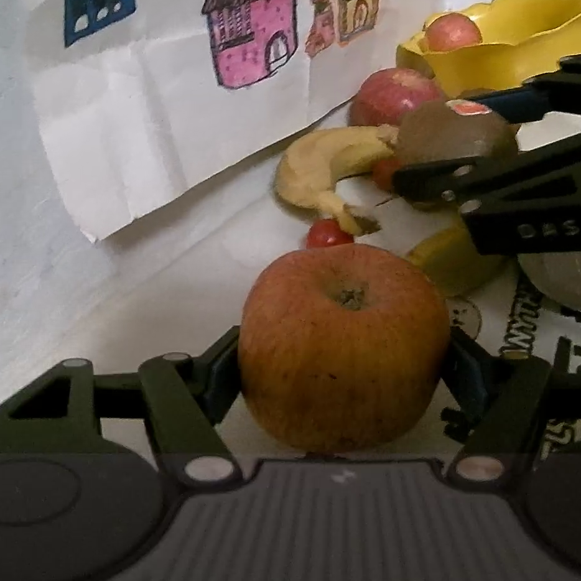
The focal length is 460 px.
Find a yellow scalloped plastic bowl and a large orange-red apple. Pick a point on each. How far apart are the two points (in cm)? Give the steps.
Yellow scalloped plastic bowl: at (557, 31), depth ≈ 35.1 cm
Large orange-red apple: at (346, 334), depth ≈ 11.4 cm
Difference across the image ≈ 27.2 cm
Depth difference = 35.1 - 11.4 = 23.7 cm
Distance = √(difference across the image² + depth difference²) = √(27.2² + 23.7²) = 36.1 cm
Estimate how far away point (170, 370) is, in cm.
9.4
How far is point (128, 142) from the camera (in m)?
0.171
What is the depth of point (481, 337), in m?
0.205
